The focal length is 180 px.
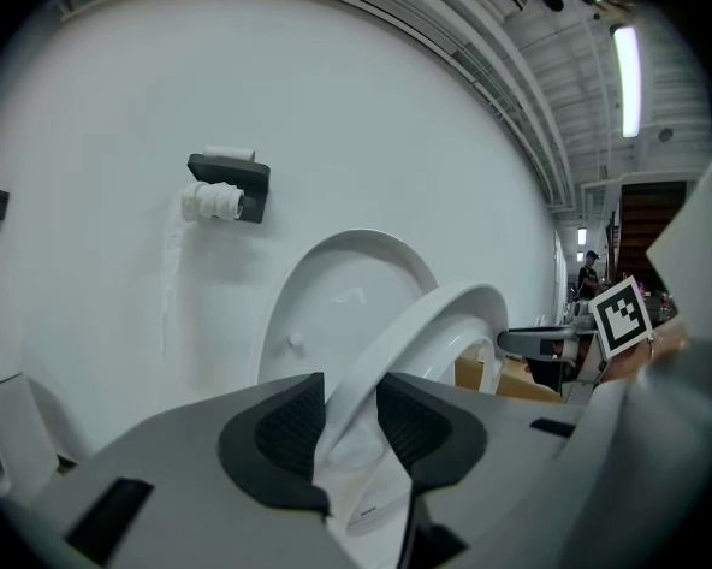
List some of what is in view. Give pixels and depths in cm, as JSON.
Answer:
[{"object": "toilet paper roll", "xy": [209, 202], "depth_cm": 24.5}]

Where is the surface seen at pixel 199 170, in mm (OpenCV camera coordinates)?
(-302, -225, 249)

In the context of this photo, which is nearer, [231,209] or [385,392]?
[385,392]

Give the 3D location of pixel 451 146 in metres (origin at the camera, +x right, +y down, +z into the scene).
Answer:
(0.461, -0.663, 0.696)

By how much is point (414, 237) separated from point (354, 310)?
1.388ft

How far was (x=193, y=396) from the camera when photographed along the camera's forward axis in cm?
30.5

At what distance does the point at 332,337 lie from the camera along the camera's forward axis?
0.243 meters

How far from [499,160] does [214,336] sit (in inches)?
72.27

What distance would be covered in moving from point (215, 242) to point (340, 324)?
1.092 feet

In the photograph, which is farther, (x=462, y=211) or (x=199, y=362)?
(x=462, y=211)

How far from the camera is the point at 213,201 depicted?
0.248 meters

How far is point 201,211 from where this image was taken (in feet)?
0.806

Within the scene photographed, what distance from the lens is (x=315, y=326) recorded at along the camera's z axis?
0.231 metres

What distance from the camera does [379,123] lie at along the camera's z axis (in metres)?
0.509

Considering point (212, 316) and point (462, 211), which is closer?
point (212, 316)

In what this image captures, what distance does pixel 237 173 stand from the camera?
10.94 inches

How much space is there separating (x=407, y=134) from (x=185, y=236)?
0.779 metres

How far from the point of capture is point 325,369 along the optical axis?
0.230 m
